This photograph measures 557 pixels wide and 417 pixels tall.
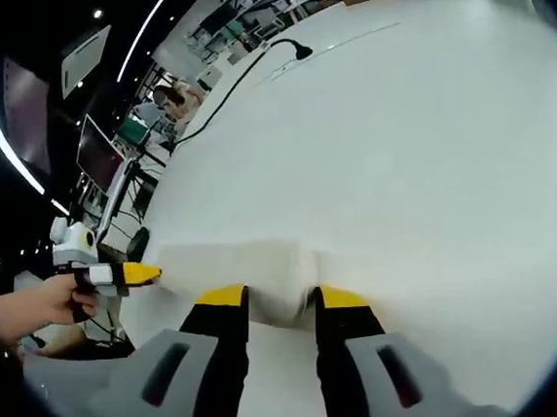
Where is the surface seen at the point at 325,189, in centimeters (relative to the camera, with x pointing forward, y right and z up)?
(16.4, 3.8, 1.6)

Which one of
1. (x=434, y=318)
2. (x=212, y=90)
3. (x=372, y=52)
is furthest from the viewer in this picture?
(x=212, y=90)

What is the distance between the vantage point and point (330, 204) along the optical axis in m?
0.15

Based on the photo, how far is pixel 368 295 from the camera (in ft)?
0.35

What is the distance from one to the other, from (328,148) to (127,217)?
2.12 metres

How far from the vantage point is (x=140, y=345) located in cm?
24.9

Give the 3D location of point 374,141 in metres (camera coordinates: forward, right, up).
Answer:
(0.152, 0.080, 0.055)

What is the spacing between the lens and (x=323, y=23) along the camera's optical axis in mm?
401

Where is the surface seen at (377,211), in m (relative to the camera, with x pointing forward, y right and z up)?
(0.128, 0.066, -0.003)

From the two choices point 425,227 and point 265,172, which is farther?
point 265,172

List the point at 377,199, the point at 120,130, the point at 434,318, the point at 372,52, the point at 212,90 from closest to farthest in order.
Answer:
the point at 434,318
the point at 377,199
the point at 372,52
the point at 212,90
the point at 120,130

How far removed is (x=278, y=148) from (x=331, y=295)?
0.18m

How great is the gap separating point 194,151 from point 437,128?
481 millimetres

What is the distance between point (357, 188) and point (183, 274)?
0.19 m

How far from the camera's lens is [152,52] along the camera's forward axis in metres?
3.96

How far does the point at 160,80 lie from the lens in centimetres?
462.6

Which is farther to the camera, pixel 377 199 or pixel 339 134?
pixel 339 134

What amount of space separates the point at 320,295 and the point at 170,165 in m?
0.61

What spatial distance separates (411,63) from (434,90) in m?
0.06

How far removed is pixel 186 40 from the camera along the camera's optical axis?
411.0 cm

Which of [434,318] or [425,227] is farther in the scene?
[425,227]

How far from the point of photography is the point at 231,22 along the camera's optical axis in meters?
2.58

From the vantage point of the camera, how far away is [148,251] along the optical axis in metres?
0.38
